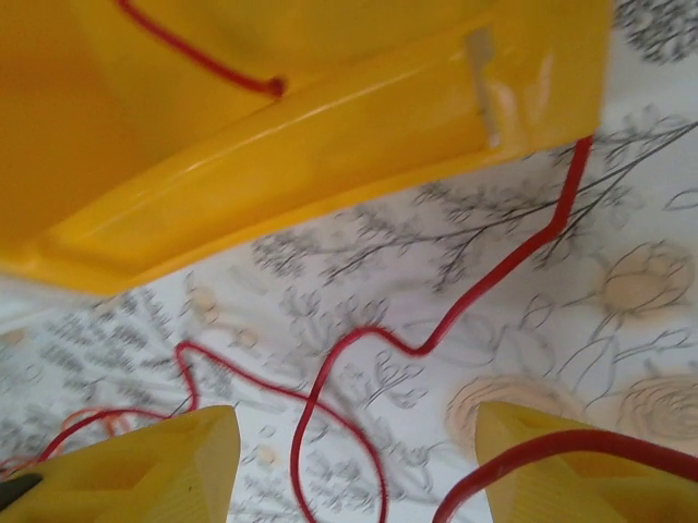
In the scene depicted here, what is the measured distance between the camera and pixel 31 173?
95mm

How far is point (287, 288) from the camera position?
0.132 metres

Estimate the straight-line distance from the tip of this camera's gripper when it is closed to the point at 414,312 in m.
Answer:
0.039

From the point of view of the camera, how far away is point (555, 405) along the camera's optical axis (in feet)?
0.386

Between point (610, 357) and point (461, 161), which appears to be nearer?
point (461, 161)

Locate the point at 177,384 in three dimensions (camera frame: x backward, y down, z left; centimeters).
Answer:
(-16.9, 4.9, 7.0)

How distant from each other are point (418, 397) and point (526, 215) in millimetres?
65

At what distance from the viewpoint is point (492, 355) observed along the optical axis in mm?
118

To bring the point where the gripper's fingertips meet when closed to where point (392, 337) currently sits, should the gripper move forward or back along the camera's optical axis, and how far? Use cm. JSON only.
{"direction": "forward", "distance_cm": 3.3}

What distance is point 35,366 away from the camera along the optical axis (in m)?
0.199

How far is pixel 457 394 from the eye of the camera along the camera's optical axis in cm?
12.7

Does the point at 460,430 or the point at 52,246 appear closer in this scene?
the point at 52,246

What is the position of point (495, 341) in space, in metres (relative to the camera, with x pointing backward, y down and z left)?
(-0.116, 0.022, -0.039)

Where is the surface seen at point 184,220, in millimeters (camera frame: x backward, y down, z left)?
(-84, -8, 33)

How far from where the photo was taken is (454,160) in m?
0.068

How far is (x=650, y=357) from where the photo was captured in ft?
0.341

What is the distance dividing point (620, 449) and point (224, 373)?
12.7 cm

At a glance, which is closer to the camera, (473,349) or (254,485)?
(473,349)

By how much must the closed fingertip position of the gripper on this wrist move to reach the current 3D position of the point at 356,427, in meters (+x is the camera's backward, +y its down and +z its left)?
(-0.052, 0.021, 0.000)

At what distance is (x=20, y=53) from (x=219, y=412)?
0.096 meters

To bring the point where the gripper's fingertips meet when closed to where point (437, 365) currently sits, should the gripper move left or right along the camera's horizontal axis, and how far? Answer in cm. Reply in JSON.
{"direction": "right", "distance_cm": 2.4}

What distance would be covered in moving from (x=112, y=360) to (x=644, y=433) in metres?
0.189

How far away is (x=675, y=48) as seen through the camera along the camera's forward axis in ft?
0.264

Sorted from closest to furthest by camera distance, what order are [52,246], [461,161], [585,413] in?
[461,161] → [52,246] → [585,413]

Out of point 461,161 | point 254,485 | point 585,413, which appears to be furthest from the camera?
point 254,485

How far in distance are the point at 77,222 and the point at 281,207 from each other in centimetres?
4.3

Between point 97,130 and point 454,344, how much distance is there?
113 mm
